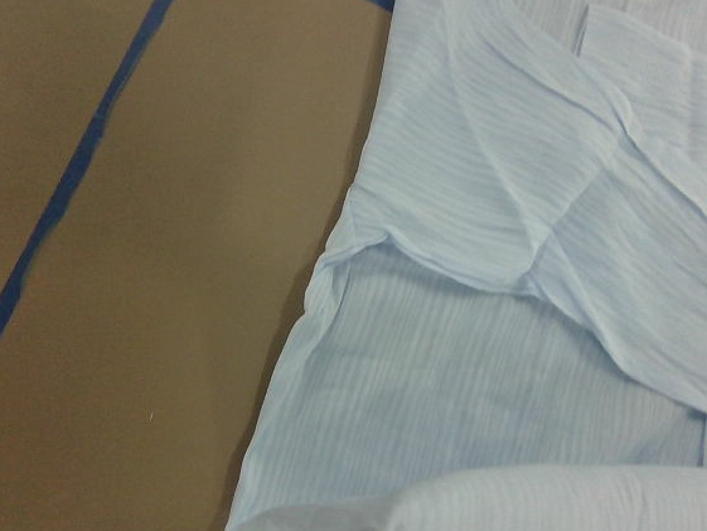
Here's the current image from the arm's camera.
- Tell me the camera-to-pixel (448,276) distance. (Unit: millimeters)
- 341 millimetres
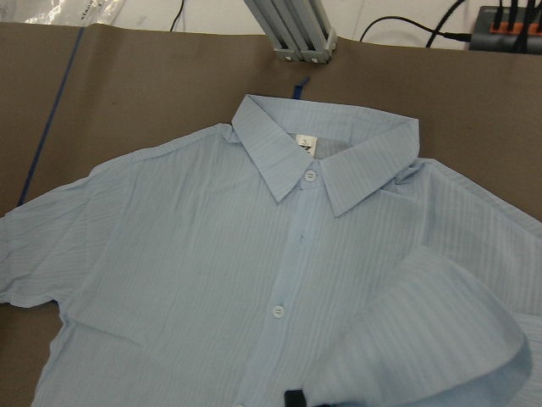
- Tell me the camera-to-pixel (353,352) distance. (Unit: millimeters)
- 183 millimetres
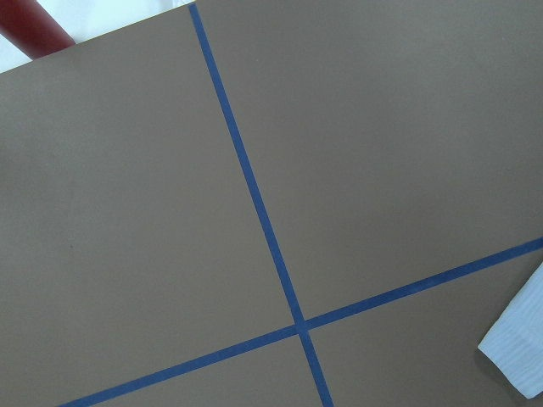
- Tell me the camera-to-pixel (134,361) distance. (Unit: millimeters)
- 402 millimetres
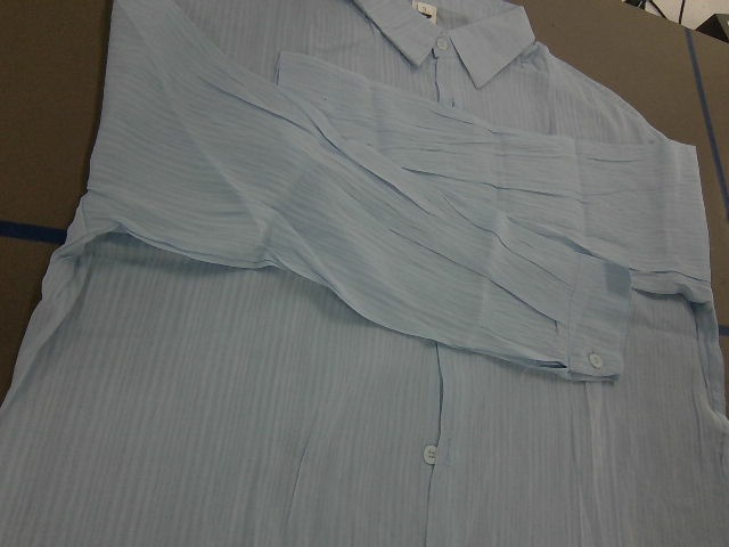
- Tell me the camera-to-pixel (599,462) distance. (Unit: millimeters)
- 412 millimetres
